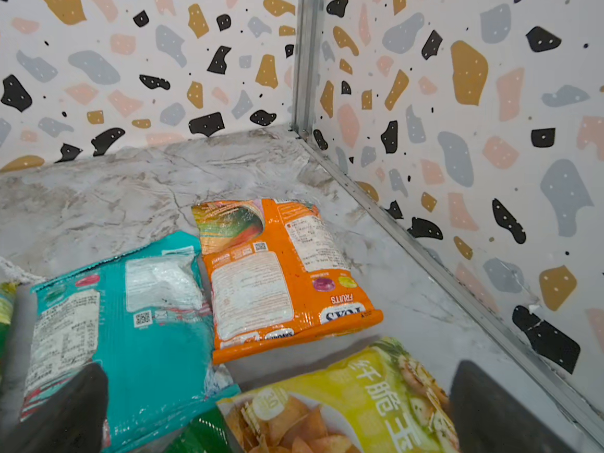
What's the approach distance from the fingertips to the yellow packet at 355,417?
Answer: 0.050 m
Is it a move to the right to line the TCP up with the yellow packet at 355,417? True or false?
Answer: True
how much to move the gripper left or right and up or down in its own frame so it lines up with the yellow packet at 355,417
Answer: Right by 0.038 m, then down by 0.097 m
